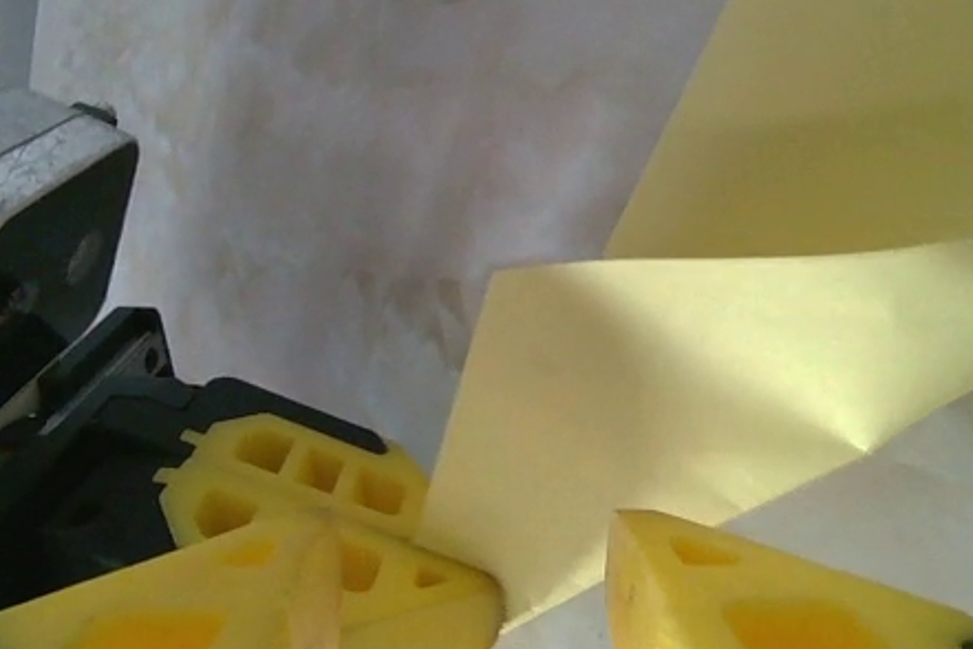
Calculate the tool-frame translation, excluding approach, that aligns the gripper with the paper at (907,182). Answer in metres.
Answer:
0.054m right; 0.031m up
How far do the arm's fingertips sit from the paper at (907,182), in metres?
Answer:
0.068m
